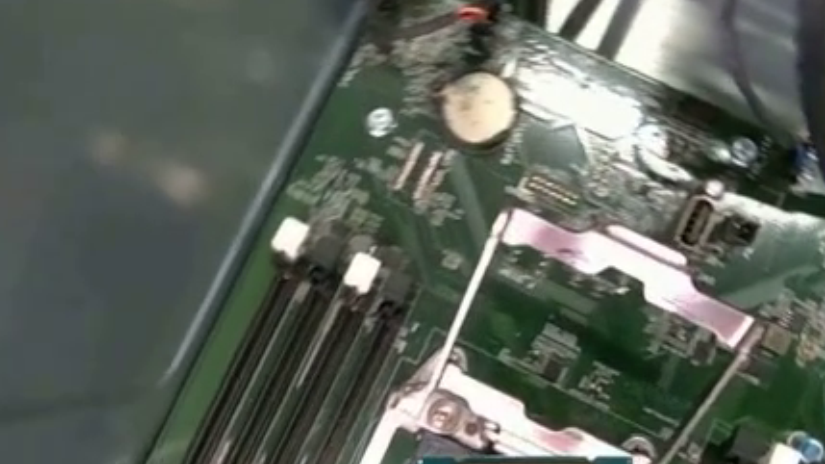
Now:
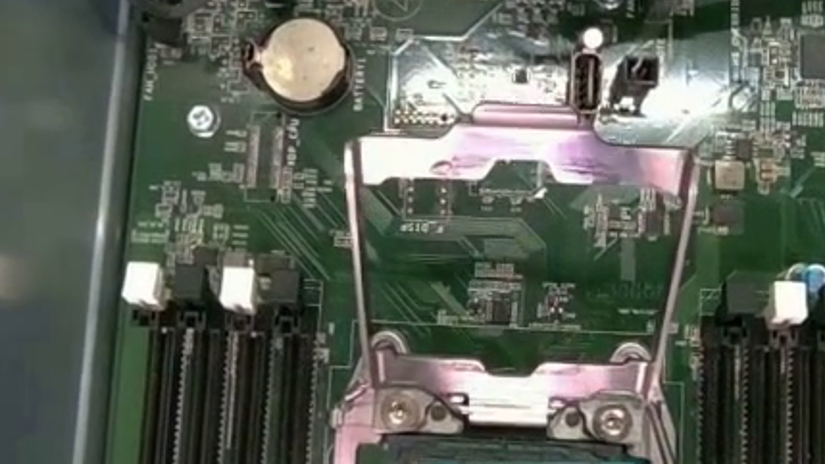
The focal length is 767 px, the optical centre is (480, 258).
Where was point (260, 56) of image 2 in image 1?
[448, 91]
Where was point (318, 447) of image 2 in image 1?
[367, 415]
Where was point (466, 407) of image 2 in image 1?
[496, 434]
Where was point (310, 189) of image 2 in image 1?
[442, 211]
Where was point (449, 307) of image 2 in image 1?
[512, 348]
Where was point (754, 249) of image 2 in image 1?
[772, 405]
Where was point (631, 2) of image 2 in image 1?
[757, 167]
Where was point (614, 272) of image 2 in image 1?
[653, 376]
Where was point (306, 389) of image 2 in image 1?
[377, 367]
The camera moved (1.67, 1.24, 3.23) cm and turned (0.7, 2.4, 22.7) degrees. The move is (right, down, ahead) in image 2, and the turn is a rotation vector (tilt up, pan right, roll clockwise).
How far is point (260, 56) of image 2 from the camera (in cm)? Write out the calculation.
In image 1: (448, 91)
Lens distortion: small
Corrected for the turn = (448, 91) rotated by (-0.7, -2.4, -22.7) degrees = (356, 131)
Disparity in x = 356 − 260 = 96 px
Pixels from centre = 356 − 480 = -124 px
Depth = (focal length × move right − pixels from centre × move ahead) ÷ disparity = (767 × 1.67 − (-124) × 3.23) ÷ 96 = (1280.89 − (-400.52)) ÷ 96 = 1681.41 ÷ 96 = 17.5 cm
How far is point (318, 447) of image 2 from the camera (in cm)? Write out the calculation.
In image 1: (367, 415)
Lens distortion: small
Corrected for the turn = (367, 415) rotated by (-0.7, -2.4, -22.7) degrees = (406, 463)
Disparity in x = 406 − 318 = 88 px
Pixels from centre = 406 − 480 = -74 px
Depth = (focal length × move right − pixels from centre × move ahead) ÷ disparity = (767 × 1.67 − (-74) × 3.23) ÷ 88 = (1280.89 − (-239.02)) ÷ 88 = 1519.91 ÷ 88 = 17.3 cm
